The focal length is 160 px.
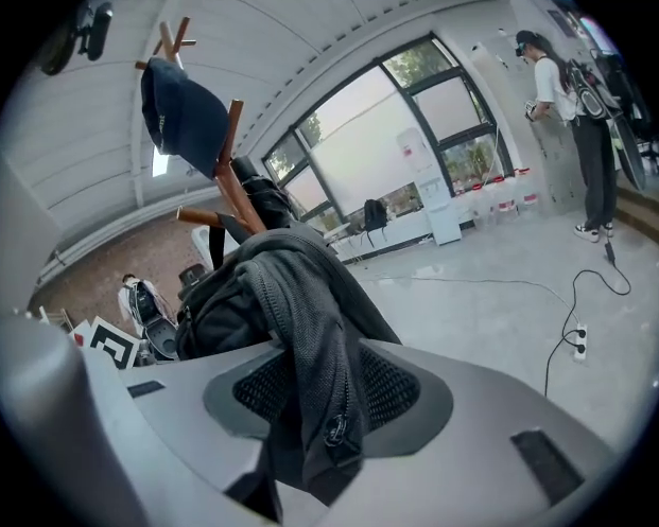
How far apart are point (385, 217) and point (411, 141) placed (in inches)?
41.81

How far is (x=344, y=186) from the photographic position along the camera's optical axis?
236.9cm

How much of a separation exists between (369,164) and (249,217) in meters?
2.380

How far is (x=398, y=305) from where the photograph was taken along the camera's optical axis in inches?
47.75

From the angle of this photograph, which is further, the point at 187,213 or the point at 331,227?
the point at 331,227

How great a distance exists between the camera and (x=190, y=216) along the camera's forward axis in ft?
0.492

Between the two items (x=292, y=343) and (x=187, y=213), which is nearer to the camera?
(x=292, y=343)

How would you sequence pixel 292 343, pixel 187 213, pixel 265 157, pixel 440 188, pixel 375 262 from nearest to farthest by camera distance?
pixel 292 343 < pixel 187 213 < pixel 440 188 < pixel 375 262 < pixel 265 157

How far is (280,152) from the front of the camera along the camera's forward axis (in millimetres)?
2549

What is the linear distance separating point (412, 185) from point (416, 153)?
0.585 metres

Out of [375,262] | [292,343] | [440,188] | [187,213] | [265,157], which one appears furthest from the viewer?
[265,157]

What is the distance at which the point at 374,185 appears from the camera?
7.061 feet

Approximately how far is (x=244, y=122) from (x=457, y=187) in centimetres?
325.1

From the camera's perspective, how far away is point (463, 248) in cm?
135.0

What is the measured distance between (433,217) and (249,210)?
6.230ft

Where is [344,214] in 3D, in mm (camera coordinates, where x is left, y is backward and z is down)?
(-247, -2587, -811)

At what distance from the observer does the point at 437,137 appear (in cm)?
150.8

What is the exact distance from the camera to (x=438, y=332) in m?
0.793

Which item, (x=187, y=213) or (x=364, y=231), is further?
(x=364, y=231)

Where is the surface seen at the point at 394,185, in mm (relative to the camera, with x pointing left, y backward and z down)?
(-904, -2022, -1097)

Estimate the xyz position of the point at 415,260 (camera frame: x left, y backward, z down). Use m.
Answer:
(-0.970, -1.686, -0.036)

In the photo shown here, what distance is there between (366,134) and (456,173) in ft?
4.360

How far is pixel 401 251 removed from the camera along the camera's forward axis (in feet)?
6.765
